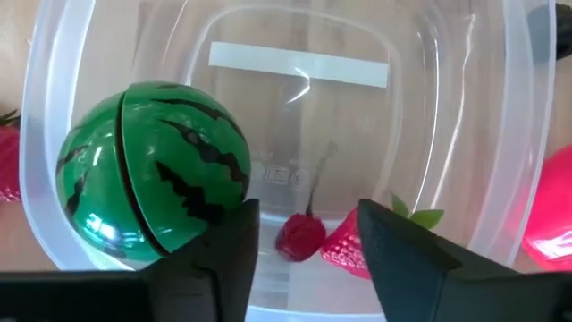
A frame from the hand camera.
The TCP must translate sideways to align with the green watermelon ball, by 5 cm to the left.
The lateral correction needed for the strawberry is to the right.
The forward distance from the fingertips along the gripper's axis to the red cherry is 1 cm.
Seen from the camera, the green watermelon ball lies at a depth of 8 cm.
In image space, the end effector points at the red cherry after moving down.
